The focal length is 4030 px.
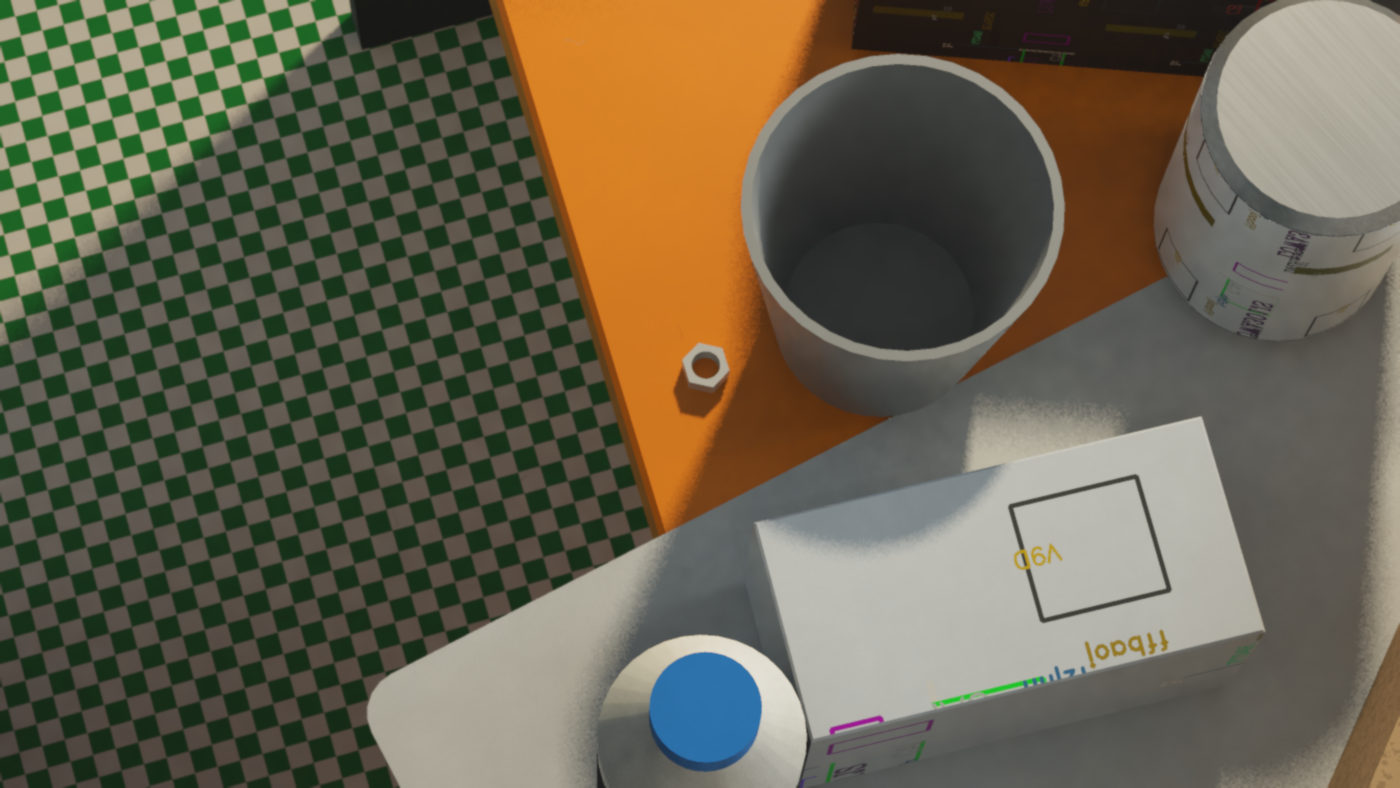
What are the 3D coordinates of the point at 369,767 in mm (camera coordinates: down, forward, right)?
(178, 1927, -158)

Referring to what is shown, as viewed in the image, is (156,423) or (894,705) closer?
(894,705)

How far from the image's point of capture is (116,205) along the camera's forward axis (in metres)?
2.003

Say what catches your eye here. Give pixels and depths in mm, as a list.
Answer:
- box (1004, 600): 1145 mm
- nut (705, 353): 1234 mm

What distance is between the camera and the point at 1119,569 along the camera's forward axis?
3.768 feet

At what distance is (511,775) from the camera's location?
1.200m

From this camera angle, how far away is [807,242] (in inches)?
48.73

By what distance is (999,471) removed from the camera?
1156 millimetres

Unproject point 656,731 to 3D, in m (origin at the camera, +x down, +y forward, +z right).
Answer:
(0.089, 1.069, -0.012)

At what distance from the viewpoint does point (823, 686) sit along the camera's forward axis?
44.75 inches

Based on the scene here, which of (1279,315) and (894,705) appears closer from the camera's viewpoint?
(894,705)

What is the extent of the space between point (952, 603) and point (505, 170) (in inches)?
35.49

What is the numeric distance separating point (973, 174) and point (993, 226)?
18 mm

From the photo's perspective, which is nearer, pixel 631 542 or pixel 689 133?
pixel 689 133

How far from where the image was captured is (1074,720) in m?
1.205

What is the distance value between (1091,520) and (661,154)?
0.196 metres

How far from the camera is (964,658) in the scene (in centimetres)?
114.0

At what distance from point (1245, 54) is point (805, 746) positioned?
0.773ft
